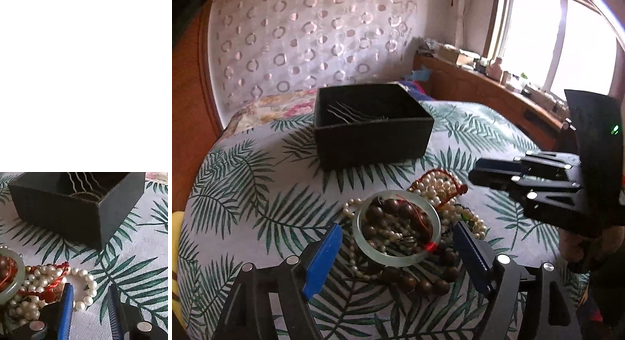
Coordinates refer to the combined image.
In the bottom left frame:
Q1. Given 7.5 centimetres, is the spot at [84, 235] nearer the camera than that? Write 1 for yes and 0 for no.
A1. 0

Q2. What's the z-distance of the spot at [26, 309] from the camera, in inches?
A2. About 5.5 inches from the camera.

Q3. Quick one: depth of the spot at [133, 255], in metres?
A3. The depth is 0.181 metres.

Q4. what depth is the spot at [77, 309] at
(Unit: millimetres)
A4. 148 millimetres from the camera.

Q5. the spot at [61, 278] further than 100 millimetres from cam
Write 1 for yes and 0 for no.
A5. 1

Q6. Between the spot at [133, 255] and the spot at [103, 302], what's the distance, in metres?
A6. Around 0.058 metres.

